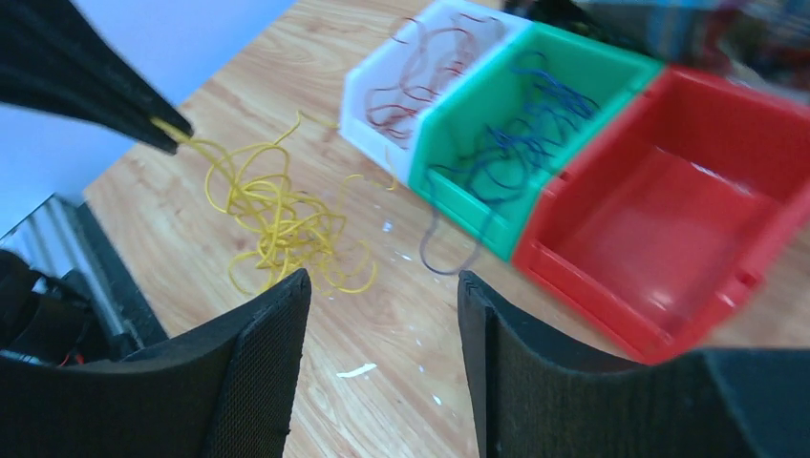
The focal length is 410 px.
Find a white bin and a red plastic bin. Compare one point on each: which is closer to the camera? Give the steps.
White bin: pixel (355, 129), depth: about 42.8 cm
Red plastic bin: pixel (668, 217), depth: about 31.4 cm
Depths: 31.4 < 42.8
Closer: red plastic bin
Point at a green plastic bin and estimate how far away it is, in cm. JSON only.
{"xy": [606, 72], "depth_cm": 33.0}
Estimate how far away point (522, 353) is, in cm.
7.4
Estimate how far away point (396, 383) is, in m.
0.32
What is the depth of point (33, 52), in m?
0.11
